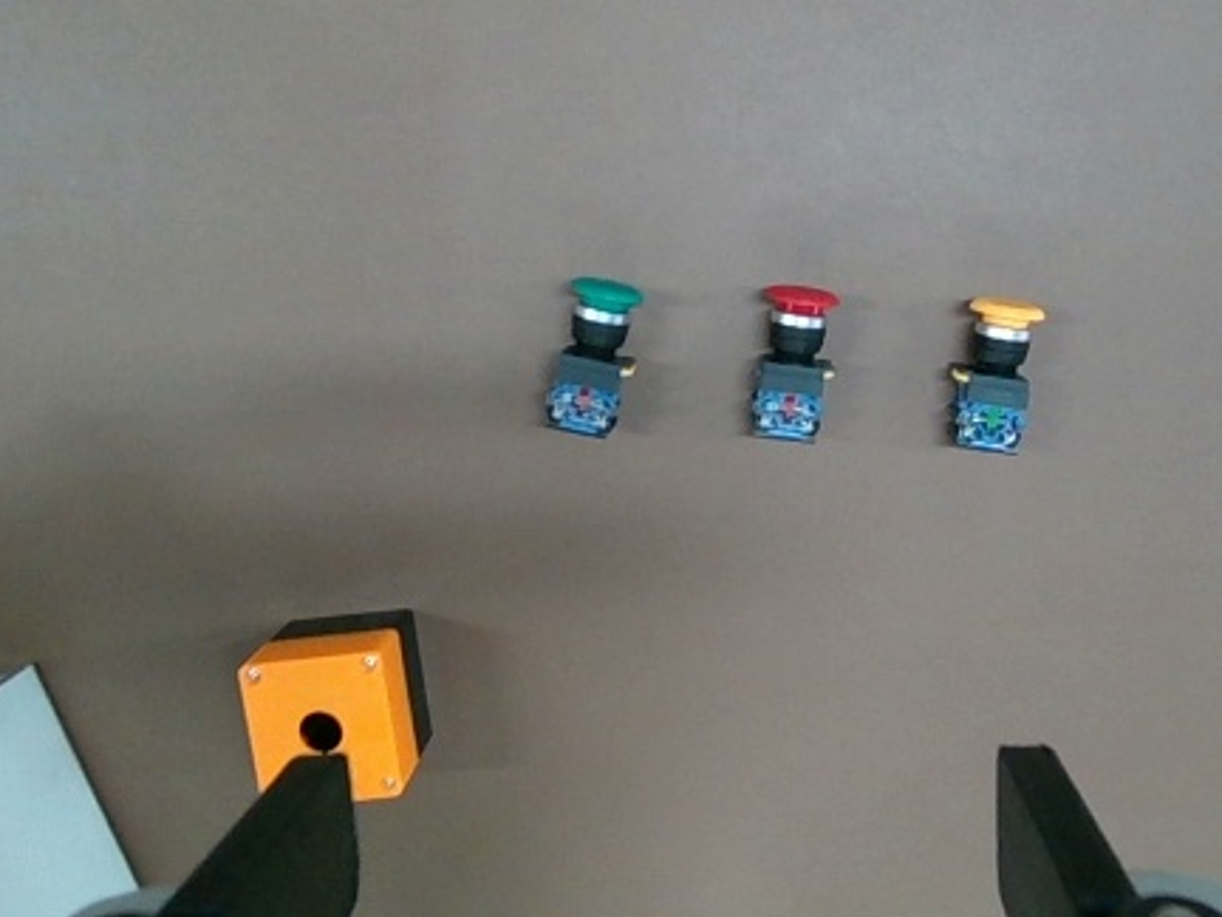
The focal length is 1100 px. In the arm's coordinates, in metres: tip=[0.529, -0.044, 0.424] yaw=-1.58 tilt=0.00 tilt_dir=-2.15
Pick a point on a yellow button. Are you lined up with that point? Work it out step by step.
Yellow button: pixel (1002, 375)
Going straight down, the gripper lands at: (717, 385)
Error right in the image ≈ 0.152 m
Error up in the image ≈ 0.005 m
Image right, in the arm's axes = (cos(yaw), sin(yaw)) = (cos(-1.58), sin(-1.58)) = (-0.009, -1.000)
Image up, in the arm's axes = (-sin(yaw), cos(yaw)) = (1.000, -0.009)
Move = error right * image right + error up * image up = 0.152 * (-0.009, -1.000) + 0.005 * (1.000, -0.009) = (0.004, -0.152) m
Target = tip + move = (0.529, -0.044) + (0.004, -0.152) = (0.533, -0.196) m
Length of the move = sqrt(0.004^2 + (-0.152)^2) = 0.152 m
Lined up (within 0.02 m)? 0.152 >= 0.02, so no
